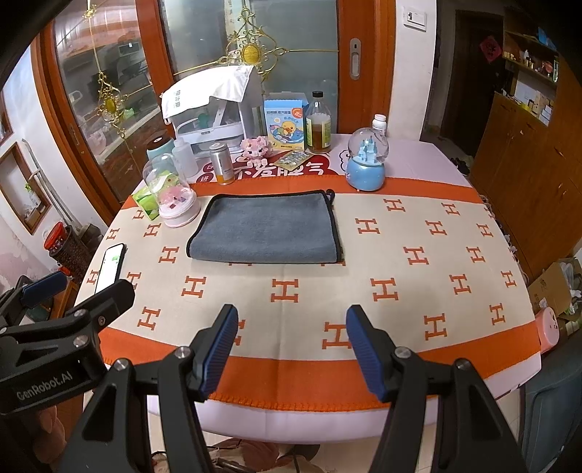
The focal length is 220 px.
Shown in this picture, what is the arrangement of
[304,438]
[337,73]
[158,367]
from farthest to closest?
[337,73]
[304,438]
[158,367]

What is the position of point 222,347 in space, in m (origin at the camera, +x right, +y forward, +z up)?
(-0.032, 0.093, -0.045)

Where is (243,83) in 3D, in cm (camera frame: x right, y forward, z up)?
(-13.8, 49.3, 47.5)

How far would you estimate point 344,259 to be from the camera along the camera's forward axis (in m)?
0.404

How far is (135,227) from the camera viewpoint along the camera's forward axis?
50.6cm

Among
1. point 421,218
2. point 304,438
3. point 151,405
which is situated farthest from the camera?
point 421,218

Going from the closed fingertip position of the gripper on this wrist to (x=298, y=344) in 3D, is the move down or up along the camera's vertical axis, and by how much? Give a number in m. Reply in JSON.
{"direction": "down", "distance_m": 0.106}

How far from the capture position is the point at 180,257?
0.433 m

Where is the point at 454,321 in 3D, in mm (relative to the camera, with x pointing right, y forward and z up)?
(291, 306, -127)

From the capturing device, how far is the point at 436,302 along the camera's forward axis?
0.334 metres

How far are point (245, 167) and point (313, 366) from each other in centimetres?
55.4

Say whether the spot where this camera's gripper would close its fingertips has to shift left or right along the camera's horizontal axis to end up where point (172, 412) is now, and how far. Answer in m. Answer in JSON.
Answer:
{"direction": "left", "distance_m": 0.038}

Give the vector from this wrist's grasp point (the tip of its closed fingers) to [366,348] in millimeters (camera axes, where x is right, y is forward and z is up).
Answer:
(32, -41, -7)

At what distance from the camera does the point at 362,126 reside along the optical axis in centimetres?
73.3

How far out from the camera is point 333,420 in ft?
0.795

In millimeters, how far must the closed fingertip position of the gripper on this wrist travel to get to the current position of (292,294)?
243

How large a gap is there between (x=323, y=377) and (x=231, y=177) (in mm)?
518

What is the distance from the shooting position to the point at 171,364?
6.9 cm

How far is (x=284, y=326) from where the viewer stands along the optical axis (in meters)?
0.336

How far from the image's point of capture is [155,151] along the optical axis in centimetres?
54.6

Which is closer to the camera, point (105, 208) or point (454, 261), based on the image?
point (454, 261)

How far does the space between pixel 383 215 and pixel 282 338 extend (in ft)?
1.116

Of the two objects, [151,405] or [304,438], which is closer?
[304,438]

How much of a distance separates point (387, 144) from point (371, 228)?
7.92 inches

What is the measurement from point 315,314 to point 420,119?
0.837 meters

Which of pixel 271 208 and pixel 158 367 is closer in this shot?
pixel 158 367

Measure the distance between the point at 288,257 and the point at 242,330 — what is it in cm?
14.8
